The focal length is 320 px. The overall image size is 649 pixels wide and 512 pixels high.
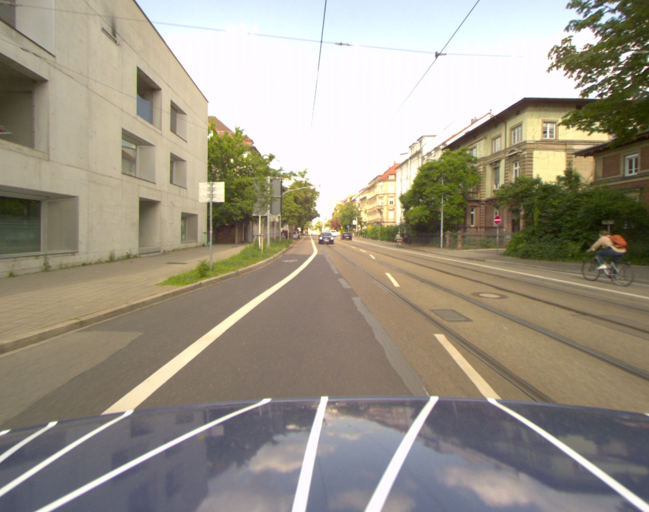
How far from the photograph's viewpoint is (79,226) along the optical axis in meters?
12.4

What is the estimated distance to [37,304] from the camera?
7.21m

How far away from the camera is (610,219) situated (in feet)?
52.8

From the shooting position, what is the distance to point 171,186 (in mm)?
19982

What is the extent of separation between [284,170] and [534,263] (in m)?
24.5

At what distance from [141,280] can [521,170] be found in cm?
3164

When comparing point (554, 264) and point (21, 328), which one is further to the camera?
point (554, 264)

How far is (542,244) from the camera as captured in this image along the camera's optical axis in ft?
62.3

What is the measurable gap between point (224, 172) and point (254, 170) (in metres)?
3.34

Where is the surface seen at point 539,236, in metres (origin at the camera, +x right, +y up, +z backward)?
(12.88, 1.19, -19.41)

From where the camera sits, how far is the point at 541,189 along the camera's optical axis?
18846mm

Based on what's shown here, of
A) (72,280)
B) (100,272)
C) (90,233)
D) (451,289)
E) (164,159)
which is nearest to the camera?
(451,289)

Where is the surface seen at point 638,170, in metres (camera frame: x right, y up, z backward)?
(21.49, 5.91, -21.82)

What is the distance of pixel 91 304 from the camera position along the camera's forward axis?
7.34 metres

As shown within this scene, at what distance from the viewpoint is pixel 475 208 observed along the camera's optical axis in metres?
35.4

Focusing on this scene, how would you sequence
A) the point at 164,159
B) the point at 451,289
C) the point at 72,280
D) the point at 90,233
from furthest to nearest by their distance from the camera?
1. the point at 164,159
2. the point at 90,233
3. the point at 72,280
4. the point at 451,289

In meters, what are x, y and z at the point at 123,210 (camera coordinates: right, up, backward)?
(-9.43, 2.18, -15.18)

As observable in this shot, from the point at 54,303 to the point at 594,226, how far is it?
73.5 ft

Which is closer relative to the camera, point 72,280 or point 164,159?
point 72,280

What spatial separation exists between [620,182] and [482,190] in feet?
48.4

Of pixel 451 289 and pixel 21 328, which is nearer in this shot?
pixel 21 328

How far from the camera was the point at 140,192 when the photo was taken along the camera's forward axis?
16439 mm

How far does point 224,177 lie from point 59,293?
25.4 meters
